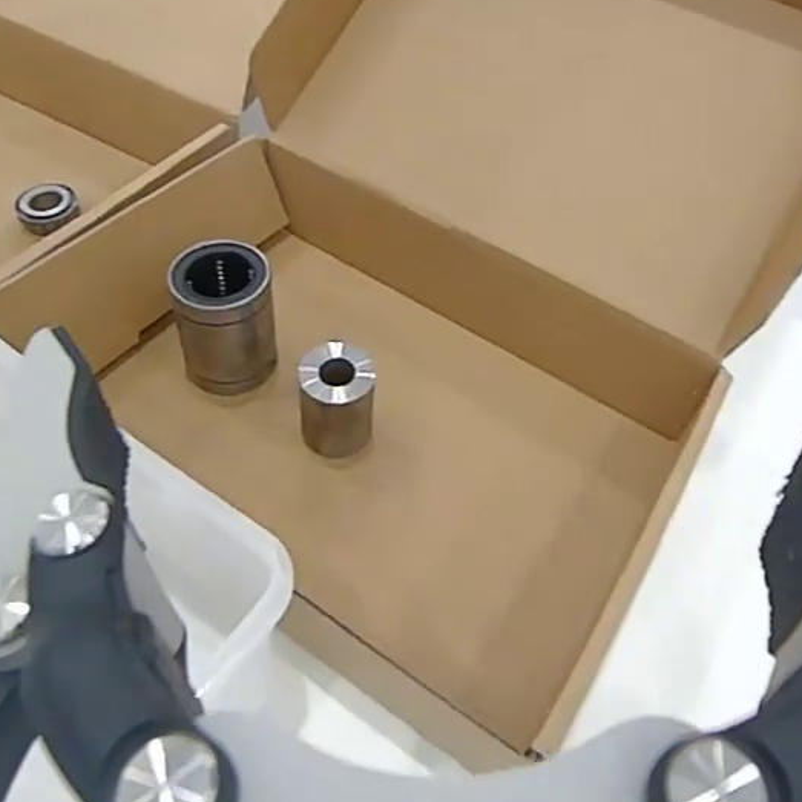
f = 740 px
Q1. Need to know how long the sleeve at 220,319 is before moving on. A rough figure will do.
A1. 83 mm

Q2. To pick up the sleeve at 220,319, how wide is it across? A rough figure will do.
A2. 47 mm

Q3. What is the distance between the camera and the sleeve at 220,319? A rough figure will do.
A3. 362 mm

